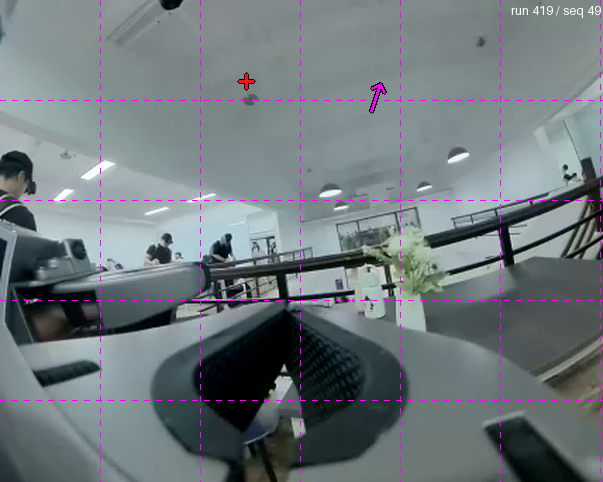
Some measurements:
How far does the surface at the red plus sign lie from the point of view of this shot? 249 centimeters
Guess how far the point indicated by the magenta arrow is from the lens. 301 centimeters
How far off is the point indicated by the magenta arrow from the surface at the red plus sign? 234 centimeters
